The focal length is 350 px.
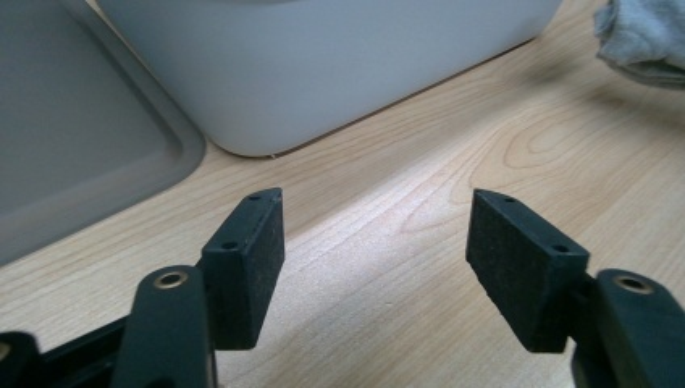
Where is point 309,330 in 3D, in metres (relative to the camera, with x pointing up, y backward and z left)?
(-0.047, -0.121, 0.012)

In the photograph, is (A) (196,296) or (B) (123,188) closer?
(A) (196,296)

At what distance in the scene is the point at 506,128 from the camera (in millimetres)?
205

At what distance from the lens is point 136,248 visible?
0.14m

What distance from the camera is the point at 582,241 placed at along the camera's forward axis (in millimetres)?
156

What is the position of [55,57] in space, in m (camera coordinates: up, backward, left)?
(0.082, -0.207, 0.171)

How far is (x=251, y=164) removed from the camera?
6.64 inches

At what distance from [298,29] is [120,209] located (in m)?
0.10

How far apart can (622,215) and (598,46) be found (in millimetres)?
197

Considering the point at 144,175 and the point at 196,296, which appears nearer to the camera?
the point at 196,296

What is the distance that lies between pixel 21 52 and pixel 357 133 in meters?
0.21

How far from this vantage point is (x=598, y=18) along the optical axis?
0.21m

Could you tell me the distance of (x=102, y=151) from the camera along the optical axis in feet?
0.54

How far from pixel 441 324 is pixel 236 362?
7.2 centimetres

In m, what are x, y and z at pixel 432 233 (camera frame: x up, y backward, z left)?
(-0.017, -0.152, -0.039)

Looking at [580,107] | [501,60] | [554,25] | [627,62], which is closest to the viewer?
[627,62]

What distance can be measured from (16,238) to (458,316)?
0.552 feet

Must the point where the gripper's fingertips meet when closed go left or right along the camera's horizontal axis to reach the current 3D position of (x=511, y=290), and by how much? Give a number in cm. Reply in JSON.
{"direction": "right", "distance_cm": 2.9}

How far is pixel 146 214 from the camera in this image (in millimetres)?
145

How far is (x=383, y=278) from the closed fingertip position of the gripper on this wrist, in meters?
0.03

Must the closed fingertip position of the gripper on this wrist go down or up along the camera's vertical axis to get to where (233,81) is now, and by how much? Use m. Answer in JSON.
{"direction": "up", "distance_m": 0.051}

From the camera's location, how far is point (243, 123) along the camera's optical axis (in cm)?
15.1

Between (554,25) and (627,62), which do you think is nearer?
(627,62)

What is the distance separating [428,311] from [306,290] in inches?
1.81

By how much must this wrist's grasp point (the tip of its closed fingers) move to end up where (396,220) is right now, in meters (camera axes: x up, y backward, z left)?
(-0.004, -0.041, -0.014)

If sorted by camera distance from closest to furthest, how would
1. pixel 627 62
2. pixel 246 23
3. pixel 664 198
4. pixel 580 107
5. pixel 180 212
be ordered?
pixel 246 23, pixel 180 212, pixel 664 198, pixel 627 62, pixel 580 107

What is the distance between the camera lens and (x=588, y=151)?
0.20 m
